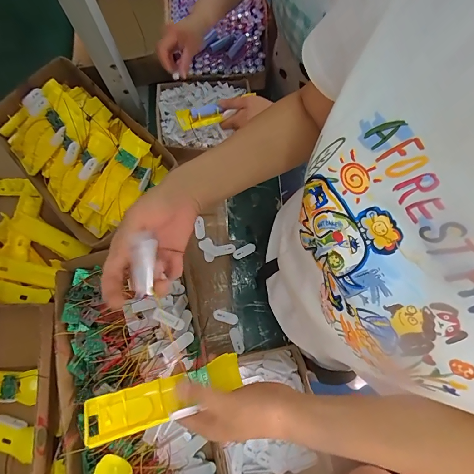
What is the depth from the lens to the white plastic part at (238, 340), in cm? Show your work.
Edges: (234, 327), (240, 354)
Actual size across the line of sight ≈ 5.5 cm
Size in pixels = √((240 − 234)² + (354 − 327)²) = 28 px
Focal length ≈ 320 px
Depth = focal length × actual size / size in pixels = 320 × 5.5 / 28 = 62.9 cm
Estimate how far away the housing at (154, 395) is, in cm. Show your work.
Edges: (83, 426), (240, 374)
Actual size across the line of sight ≈ 17.0 cm
Size in pixels = √((240 − 83)² + (426 − 374)²) = 165 px
Depth = focal length × actual size / size in pixels = 320 × 17.0 / 165 = 33.0 cm
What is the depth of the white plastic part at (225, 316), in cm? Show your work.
Edges: (213, 313), (238, 321)
Actual size across the line of sight ≈ 5.3 cm
Size in pixels = √((238 − 213)² + (321 − 313)²) = 26 px
Depth = focal length × actual size / size in pixels = 320 × 5.3 / 26 = 65.2 cm
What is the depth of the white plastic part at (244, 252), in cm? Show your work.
Edges: (233, 257), (255, 245)
Actual size across the line of sight ≈ 5.4 cm
Size in pixels = √((255 − 233)² + (257 − 245)²) = 25 px
Depth = focal length × actual size / size in pixels = 320 × 5.4 / 25 = 69.1 cm
